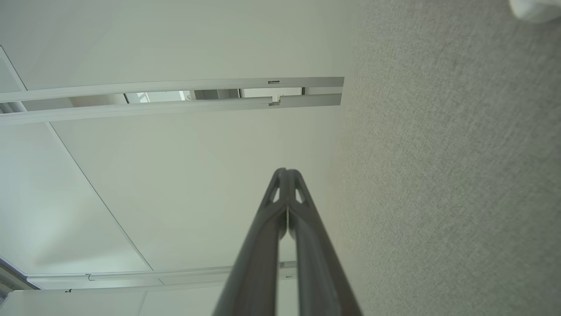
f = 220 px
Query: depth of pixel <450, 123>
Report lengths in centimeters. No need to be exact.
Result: ~15 cm
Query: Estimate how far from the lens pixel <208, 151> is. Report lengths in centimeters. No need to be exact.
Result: ~77 cm
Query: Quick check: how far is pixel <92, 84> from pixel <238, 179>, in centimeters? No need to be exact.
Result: ~54 cm
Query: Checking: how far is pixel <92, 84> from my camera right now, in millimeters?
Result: ~617 mm
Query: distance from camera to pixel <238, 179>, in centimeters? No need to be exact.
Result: ~85 cm
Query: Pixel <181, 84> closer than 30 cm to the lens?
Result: no
